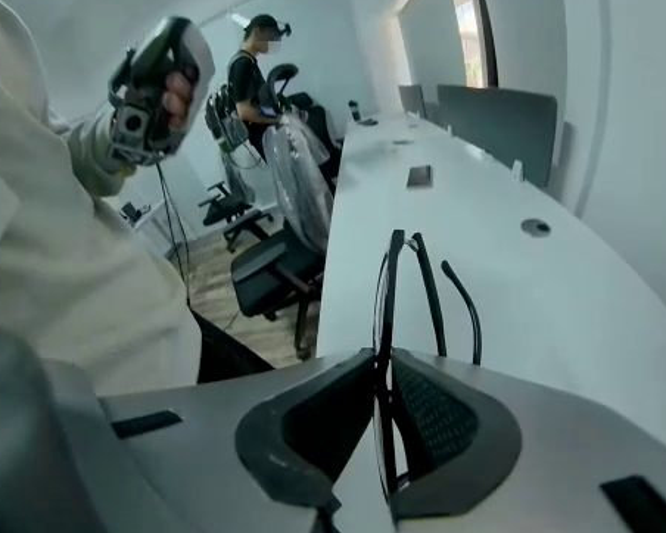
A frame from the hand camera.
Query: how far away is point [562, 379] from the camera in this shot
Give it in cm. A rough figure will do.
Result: approximately 18 cm
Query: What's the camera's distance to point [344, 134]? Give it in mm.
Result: approximately 2146 mm
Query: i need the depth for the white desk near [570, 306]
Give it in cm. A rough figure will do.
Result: approximately 22 cm
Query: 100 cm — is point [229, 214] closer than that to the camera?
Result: no
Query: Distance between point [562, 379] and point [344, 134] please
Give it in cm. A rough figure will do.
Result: approximately 253 cm
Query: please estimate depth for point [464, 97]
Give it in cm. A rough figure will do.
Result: approximately 59 cm
